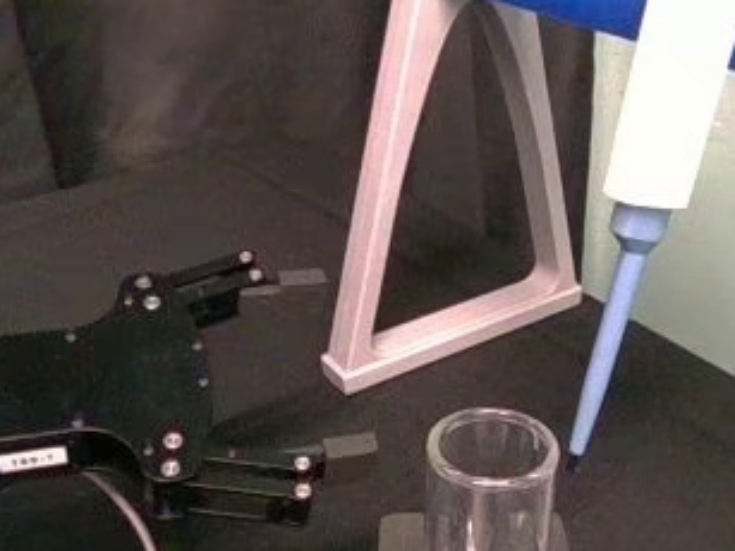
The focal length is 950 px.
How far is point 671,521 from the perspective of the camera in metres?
0.415

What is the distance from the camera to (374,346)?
1.680ft

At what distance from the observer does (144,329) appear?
1.094ft

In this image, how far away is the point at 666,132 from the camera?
0.942 feet

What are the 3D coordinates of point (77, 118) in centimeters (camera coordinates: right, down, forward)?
(-22.3, -12.1, 73.0)

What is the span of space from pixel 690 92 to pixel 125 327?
20.4 cm

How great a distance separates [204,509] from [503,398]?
0.217 m

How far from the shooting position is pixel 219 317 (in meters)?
0.368

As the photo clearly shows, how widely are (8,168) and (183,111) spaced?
0.467ft

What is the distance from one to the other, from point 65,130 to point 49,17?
8.9 cm

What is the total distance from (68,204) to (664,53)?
0.528 meters

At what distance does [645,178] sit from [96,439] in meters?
0.195

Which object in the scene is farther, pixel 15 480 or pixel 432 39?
pixel 432 39

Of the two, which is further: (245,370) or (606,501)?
(245,370)

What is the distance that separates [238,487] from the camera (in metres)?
0.310

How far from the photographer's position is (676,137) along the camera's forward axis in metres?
0.288

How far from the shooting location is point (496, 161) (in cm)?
91.0

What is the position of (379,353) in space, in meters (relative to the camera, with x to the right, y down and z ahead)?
(0.007, 0.041, 0.509)

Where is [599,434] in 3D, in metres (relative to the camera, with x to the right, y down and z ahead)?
(0.115, 0.079, 0.465)

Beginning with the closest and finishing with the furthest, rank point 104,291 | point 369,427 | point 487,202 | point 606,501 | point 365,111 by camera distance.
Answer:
point 606,501, point 369,427, point 104,291, point 365,111, point 487,202

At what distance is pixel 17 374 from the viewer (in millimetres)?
315

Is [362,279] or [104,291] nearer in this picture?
[362,279]

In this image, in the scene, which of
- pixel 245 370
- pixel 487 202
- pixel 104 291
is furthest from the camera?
pixel 487 202
